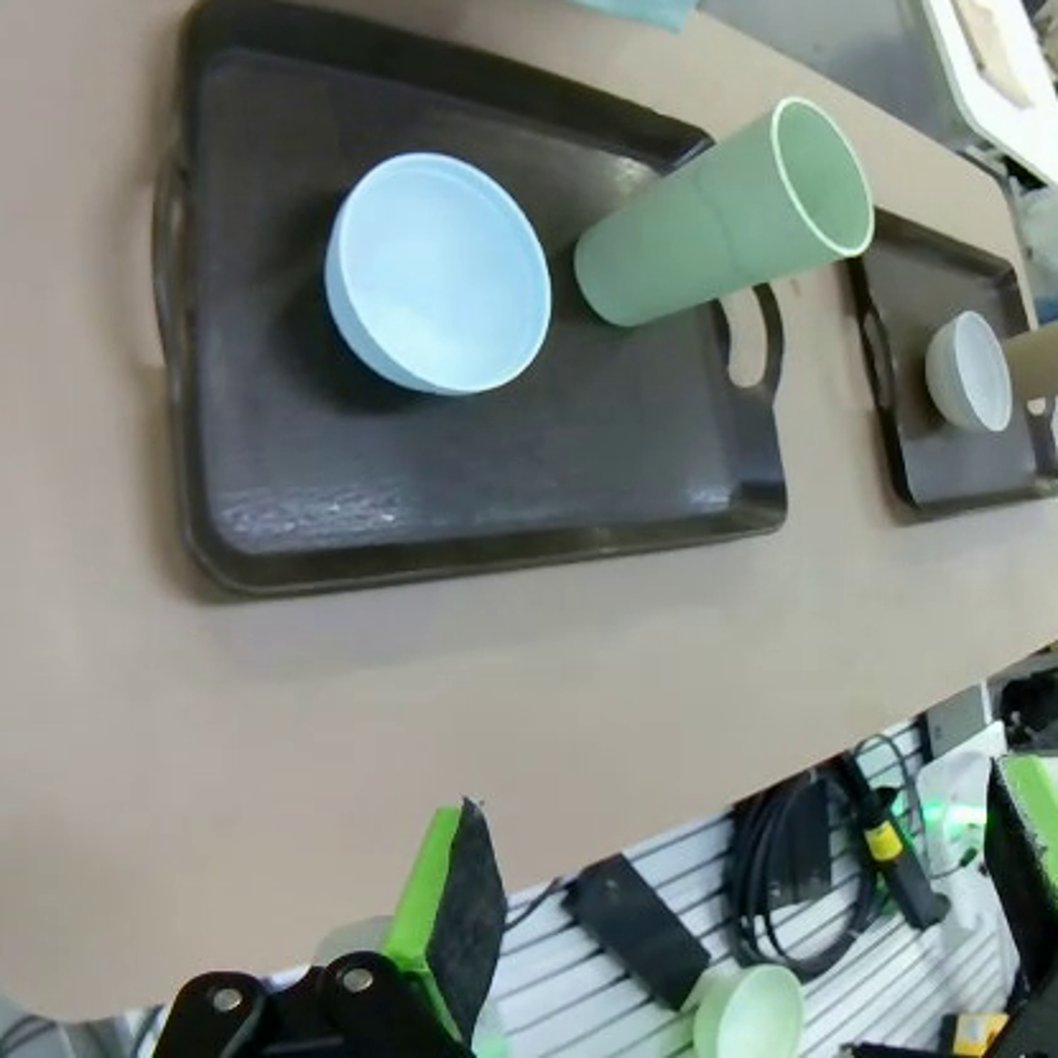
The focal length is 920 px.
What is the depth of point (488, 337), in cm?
45.3
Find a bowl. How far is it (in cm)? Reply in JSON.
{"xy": [434, 266], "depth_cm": 44.2}
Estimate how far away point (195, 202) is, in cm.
37.8
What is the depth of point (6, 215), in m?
0.302
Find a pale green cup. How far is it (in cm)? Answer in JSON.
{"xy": [768, 205], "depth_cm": 45.5}
